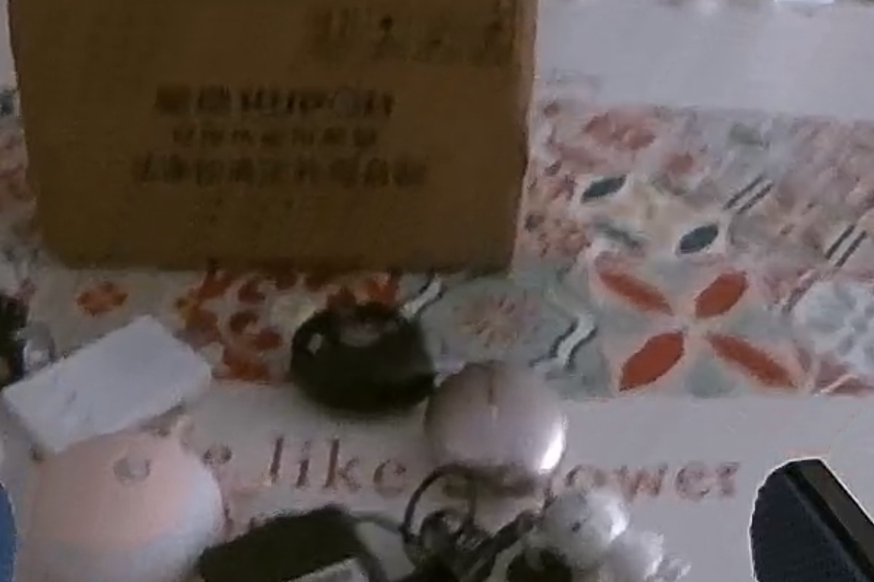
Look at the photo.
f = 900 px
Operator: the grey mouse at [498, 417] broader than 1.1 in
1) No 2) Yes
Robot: 2) Yes
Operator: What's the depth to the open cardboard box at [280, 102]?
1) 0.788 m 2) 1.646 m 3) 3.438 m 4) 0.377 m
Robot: 4) 0.377 m
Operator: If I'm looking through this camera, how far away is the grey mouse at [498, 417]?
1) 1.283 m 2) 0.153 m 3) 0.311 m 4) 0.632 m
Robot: 3) 0.311 m
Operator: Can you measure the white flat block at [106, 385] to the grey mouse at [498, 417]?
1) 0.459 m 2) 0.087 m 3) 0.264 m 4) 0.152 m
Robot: 4) 0.152 m
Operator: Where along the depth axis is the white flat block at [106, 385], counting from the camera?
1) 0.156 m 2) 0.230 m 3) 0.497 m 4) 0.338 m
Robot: 4) 0.338 m
